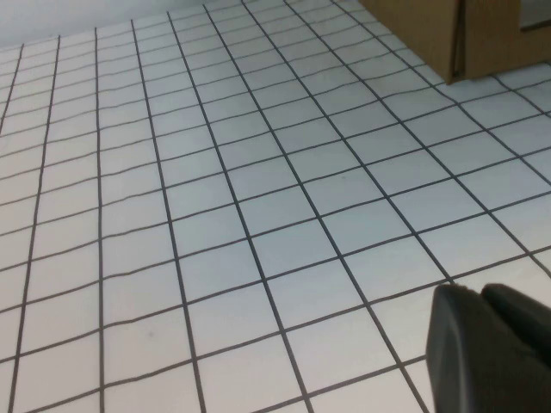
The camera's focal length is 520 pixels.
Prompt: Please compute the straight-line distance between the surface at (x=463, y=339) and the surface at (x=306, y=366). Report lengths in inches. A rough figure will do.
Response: 7 in

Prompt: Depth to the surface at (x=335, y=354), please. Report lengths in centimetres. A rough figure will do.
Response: 26 cm

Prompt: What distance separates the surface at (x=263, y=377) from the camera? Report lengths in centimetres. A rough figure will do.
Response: 26 cm

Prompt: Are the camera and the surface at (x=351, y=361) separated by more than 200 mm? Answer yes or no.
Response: yes

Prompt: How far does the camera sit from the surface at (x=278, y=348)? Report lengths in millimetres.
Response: 270 mm

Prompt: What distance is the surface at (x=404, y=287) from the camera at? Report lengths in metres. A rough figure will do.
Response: 0.29 m

